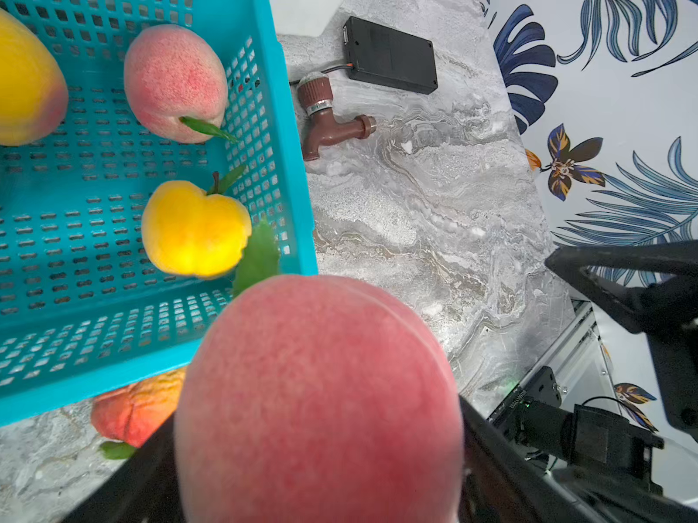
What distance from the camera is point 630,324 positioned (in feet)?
0.652

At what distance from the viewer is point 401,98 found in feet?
1.382

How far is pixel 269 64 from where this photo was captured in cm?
20.9

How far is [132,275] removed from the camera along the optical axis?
24.3cm

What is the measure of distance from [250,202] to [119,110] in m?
0.139

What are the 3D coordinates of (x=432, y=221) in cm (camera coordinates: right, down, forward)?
(12.0, -5.7, 43.8)

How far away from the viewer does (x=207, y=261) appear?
21.5 centimetres

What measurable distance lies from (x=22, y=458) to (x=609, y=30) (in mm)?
866

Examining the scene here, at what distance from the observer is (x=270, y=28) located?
0.215 m

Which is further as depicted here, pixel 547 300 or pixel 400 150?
pixel 547 300

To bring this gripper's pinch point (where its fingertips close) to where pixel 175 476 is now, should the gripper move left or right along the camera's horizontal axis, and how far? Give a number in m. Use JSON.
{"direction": "left", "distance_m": 0.034}

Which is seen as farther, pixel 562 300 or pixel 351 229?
pixel 562 300

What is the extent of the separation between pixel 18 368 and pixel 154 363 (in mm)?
74

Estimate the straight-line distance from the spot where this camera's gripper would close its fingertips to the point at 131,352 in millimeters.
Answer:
141

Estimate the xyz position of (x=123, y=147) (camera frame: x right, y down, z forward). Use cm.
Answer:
(-19.9, -9.4, 23.8)

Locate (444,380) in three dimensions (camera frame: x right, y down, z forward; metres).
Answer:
(0.022, 0.026, 0.073)

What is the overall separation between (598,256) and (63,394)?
29.5cm

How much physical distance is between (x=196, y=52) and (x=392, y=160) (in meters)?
0.266

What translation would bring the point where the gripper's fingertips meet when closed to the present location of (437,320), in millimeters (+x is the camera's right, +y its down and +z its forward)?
(131, 31, 333)

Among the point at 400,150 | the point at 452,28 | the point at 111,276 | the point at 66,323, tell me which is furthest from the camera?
the point at 452,28

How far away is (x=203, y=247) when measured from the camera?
0.209 m

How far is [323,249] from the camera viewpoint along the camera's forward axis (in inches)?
13.39

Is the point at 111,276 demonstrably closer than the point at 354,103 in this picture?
Yes

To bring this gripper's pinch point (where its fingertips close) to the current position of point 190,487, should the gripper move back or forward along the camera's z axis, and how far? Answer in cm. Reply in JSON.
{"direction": "back", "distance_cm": 3.7}

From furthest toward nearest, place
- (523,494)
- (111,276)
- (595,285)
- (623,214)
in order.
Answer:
(623,214), (111,276), (595,285), (523,494)

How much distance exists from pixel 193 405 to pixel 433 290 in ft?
1.300

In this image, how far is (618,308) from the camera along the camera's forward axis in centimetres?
19.1
